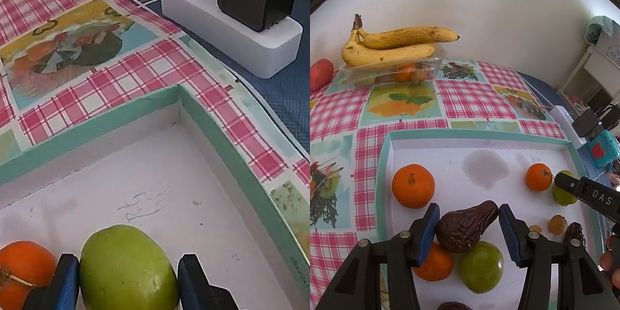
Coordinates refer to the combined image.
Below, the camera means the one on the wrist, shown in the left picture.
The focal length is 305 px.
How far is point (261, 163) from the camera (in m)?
0.159
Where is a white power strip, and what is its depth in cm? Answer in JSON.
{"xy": [231, 28], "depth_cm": 17.7}
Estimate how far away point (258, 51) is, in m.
0.172
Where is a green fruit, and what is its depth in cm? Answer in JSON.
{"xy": [130, 283], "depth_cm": 10.5}
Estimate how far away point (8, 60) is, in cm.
24.1
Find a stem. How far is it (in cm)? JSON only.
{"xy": [8, 274], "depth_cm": 12.0}
